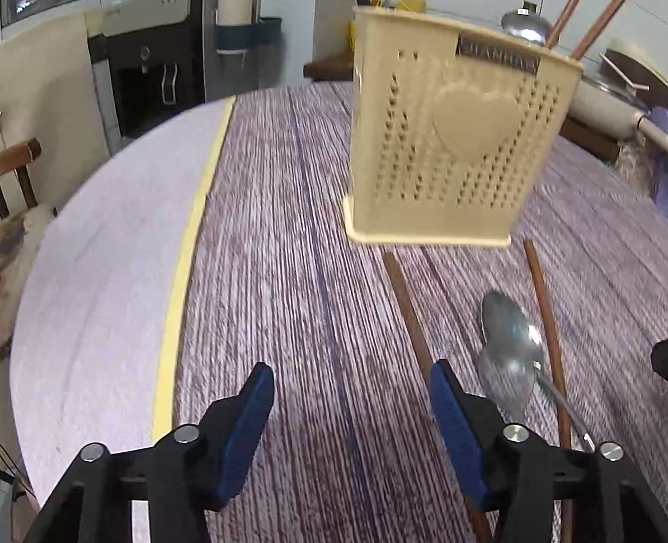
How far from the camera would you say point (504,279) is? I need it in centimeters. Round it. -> Point (504,279) sits about 22 centimeters away.
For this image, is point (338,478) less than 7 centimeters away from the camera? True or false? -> False.
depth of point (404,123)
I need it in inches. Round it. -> I'd estimate 7 inches.
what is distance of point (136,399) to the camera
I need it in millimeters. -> That's 147 millimeters.
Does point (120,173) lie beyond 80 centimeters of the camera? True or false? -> False.
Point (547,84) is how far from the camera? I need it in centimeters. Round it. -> The depth is 15 centimeters.
